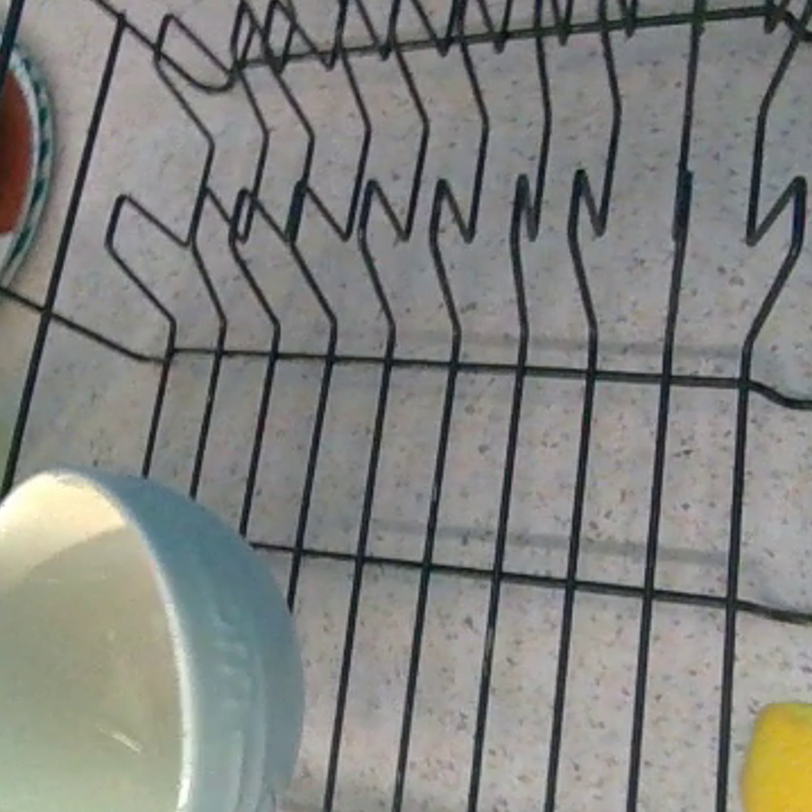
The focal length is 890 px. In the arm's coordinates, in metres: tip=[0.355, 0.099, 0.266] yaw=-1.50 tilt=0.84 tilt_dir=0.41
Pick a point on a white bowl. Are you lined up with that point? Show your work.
White bowl: pixel (105, 593)
Going straight down, the gripper lands at: (538, 723)
Offset right in the picture ≈ -0.102 m
Offset up in the picture ≈ 0.035 m
Picture right, in the arm's axes = (cos(yaw), sin(yaw)) = (cos(-1.50), sin(-1.50)) = (0.071, -0.997)
Picture up, in the arm's axes = (-sin(yaw), cos(yaw)) = (0.997, 0.071)
Move = offset right · picture right + offset up · picture up = -0.102 · (0.071, -0.997) + 0.035 · (0.997, 0.071) = (0.028, 0.104) m
Target = tip + move = (0.355, 0.099) + (0.028, 0.104) = (0.383, 0.203) m
Distance to move = √(0.028² + 0.104²) = 0.108 m
Lined up (within 0.02 m)? 0.108 ≥ 0.02, so no
